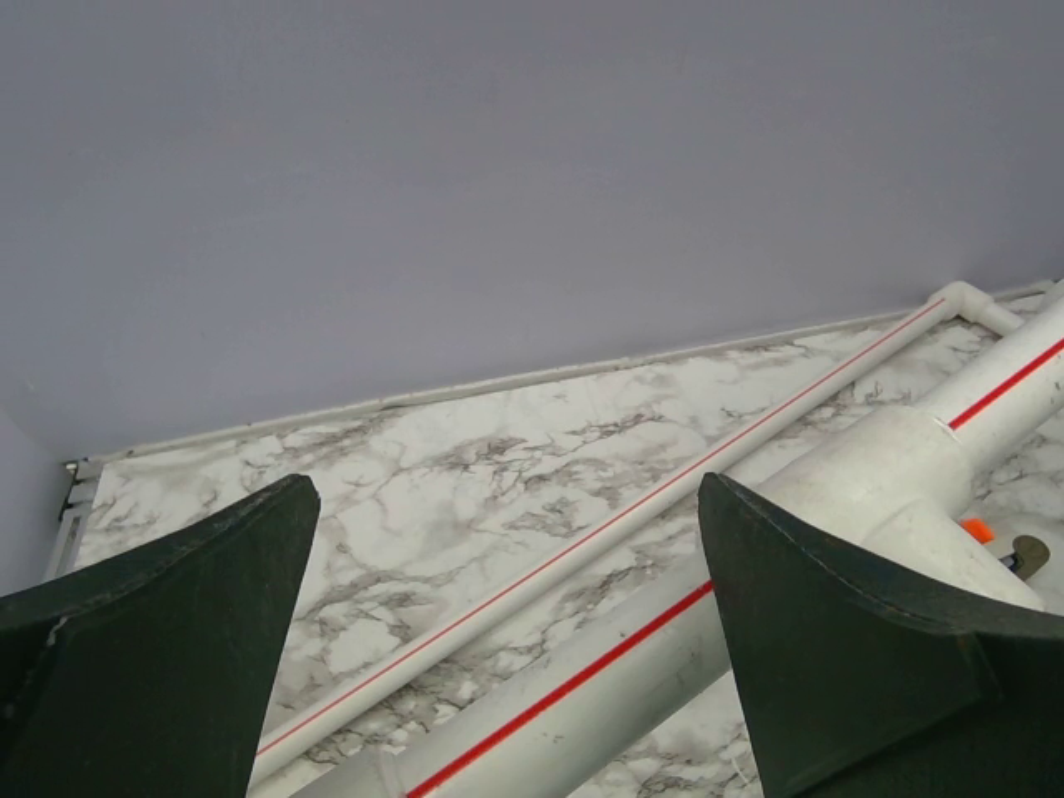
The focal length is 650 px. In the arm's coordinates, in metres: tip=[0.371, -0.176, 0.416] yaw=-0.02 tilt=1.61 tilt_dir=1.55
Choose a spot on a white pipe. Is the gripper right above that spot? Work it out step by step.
White pipe: pixel (359, 694)
Spot straight below the gripper: below the picture
Error right in the picture: about -0.141 m
Error up in the picture: about 0.079 m
Picture right, in the arm's axes = (cos(yaw), sin(yaw)) = (cos(-0.02), sin(-0.02)) = (1.000, -0.020)
Picture up, in the arm's axes = (-sin(yaw), cos(yaw)) = (0.020, 1.000)
Move = error right * picture right + error up * picture up = -0.141 * (1.000, -0.020) + 0.079 * (0.020, 1.000) = (-0.139, 0.082) m
Target = tip + move = (0.371, -0.176) + (-0.139, 0.082) = (0.232, -0.094) m
Length of the move = sqrt((-0.139)^2 + 0.082^2) = 0.161 m
Lined up (within 0.02 m)? 0.161 >= 0.02, so no
